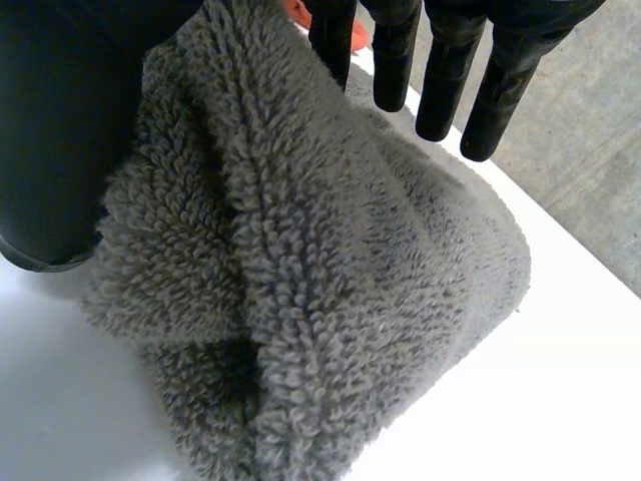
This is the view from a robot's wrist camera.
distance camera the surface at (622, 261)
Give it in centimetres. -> 55.5 cm
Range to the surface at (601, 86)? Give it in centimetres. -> 56.2 cm
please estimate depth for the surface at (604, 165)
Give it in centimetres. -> 56.5 cm
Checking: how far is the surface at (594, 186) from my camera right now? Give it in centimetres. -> 57.4 cm
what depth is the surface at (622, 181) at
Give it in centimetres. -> 55.1 cm
